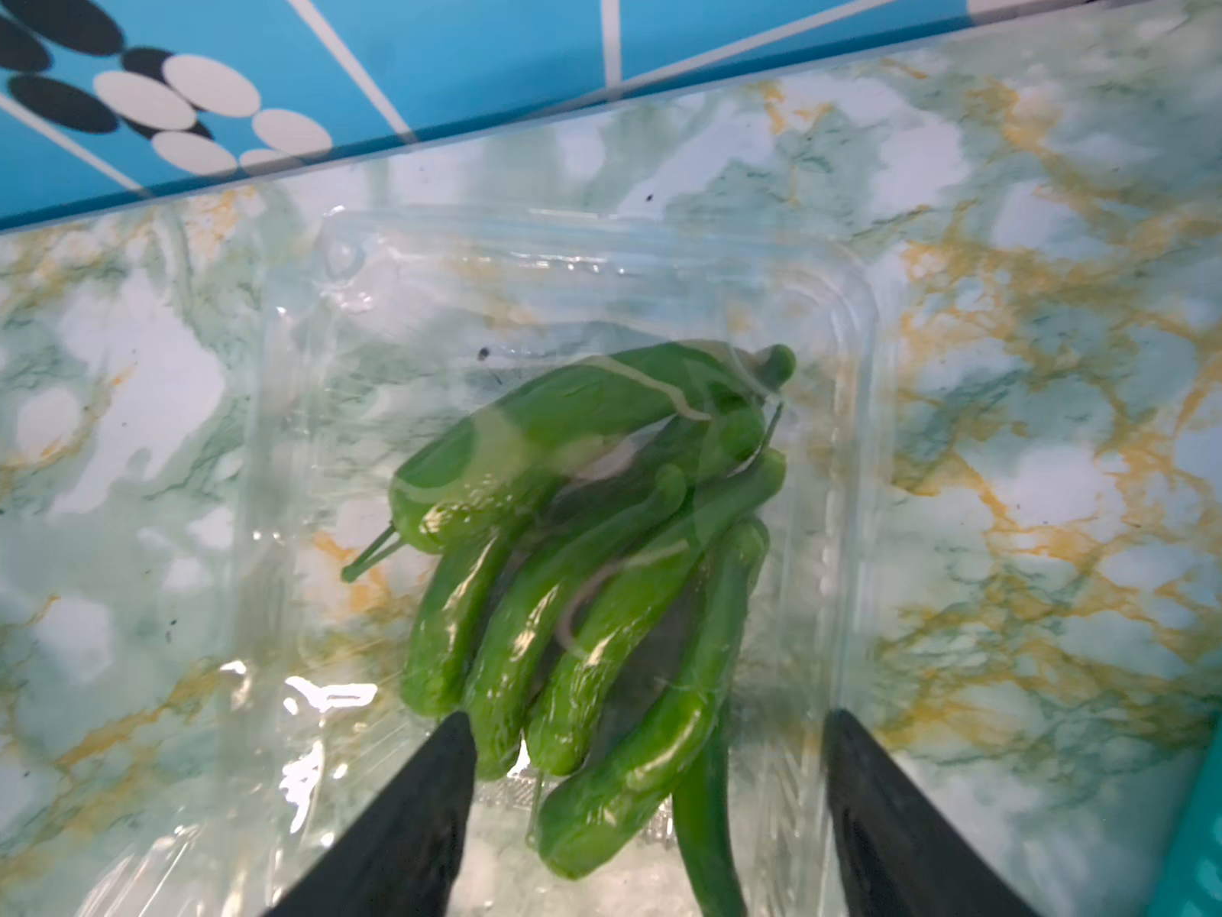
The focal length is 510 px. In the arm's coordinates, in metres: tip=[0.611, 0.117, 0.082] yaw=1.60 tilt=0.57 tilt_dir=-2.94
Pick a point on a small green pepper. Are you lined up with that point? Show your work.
Small green pepper: at (642, 590)
Where the gripper would land: (644, 690)
Error right in the picture ~ 0.000 m
Error up in the picture ~ 0.022 m
Picture right, in the arm's axes = (cos(yaw), sin(yaw)) = (cos(1.60), sin(1.60)) = (-0.029, 1.000)
Picture up, in the arm's axes = (-sin(yaw), cos(yaw)) = (-1.000, -0.029)
Move = error right * picture right + error up * picture up = 0.000 * (-0.029, 1.000) + 0.022 * (-1.000, -0.029) = (-0.022, -0.001) m
Goal = tip + move = (0.611, 0.117) + (-0.022, -0.001) = (0.589, 0.116) m
Length of the move = sqrt((-0.022)**2 + (-0.001)**2) = 0.022 m
Lined up (within 0.02 m)? 0.022 >= 0.02, so no
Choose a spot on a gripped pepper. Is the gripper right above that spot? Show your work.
Gripped pepper: at (444, 472)
Where the gripper would land: (644, 690)
Error right in the picture ~ -0.047 m
Error up in the picture ~ 0.047 m
Picture right, in the arm's axes = (cos(yaw), sin(yaw)) = (cos(1.60), sin(1.60)) = (-0.029, 1.000)
Picture up, in the arm's axes = (-sin(yaw), cos(yaw)) = (-1.000, -0.029)
Move = error right * picture right + error up * picture up = -0.047 * (-0.029, 1.000) + 0.047 * (-1.000, -0.029) = (-0.046, -0.048) m
Goal = tip + move = (0.611, 0.117) + (-0.046, -0.048) = (0.565, 0.069) m
Length of the move = sqrt((-0.046)**2 + (-0.048)**2) = 0.066 m
Lined up (within 0.02 m)? 0.066 >= 0.02, so no
